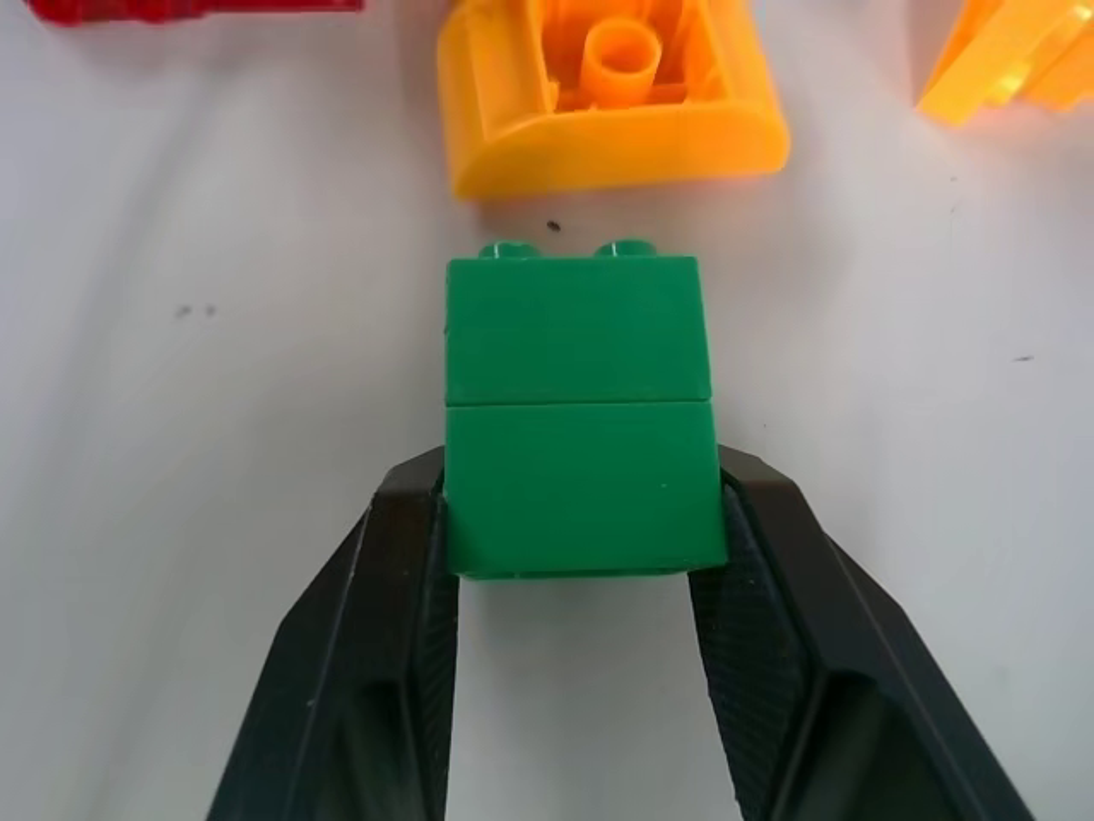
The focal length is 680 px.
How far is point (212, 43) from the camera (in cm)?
13.8
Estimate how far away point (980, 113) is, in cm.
13.9
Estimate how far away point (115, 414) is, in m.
0.114
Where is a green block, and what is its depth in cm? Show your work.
Position in the image: (556, 488)
Edge pixels: (445, 493), (718, 485)
Size in pixels = sqrt((718 - 445)**2 + (493 - 485)**2) = 273 px
Real size ~ 3.1 cm
Distance = focal length * real size / size in pixels = 680 * 3.1 / 273 = 7.7 cm
